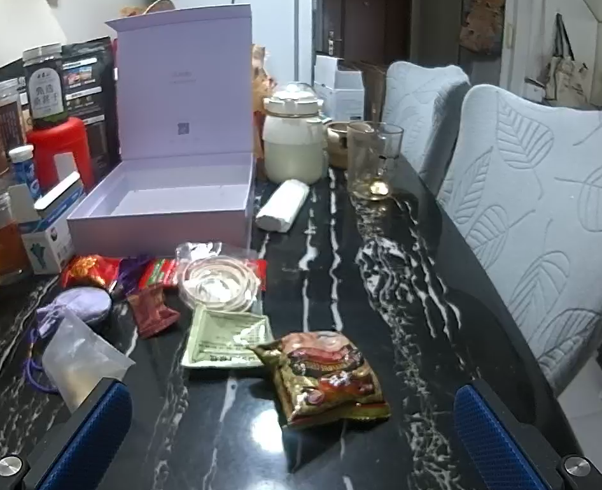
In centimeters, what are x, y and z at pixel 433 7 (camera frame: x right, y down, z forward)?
(124.4, -223.6, 304.3)

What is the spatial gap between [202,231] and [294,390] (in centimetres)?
24.5

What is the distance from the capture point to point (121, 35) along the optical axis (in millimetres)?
518

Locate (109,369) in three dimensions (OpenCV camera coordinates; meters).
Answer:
(-0.126, 0.081, 0.227)

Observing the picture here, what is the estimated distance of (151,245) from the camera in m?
0.428

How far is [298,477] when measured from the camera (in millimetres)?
215

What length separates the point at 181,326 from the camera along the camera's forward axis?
0.339 metres

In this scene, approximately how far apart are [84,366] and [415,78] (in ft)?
3.259

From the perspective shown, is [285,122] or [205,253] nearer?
[205,253]

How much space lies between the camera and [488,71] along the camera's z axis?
2.031 meters

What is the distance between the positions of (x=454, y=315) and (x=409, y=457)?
0.168 m

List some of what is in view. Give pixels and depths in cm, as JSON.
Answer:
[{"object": "pale green printed sachet", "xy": [226, 338], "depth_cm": 30.8}, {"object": "crinkled brown-and-red foil snack packet", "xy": [324, 379], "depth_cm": 24.3}]

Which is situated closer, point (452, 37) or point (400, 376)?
point (400, 376)

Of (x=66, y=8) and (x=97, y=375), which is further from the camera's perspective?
(x=66, y=8)

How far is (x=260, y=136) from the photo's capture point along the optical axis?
620 millimetres

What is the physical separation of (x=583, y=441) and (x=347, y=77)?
1325mm

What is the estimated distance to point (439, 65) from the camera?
3156 millimetres

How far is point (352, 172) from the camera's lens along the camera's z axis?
23.18 inches
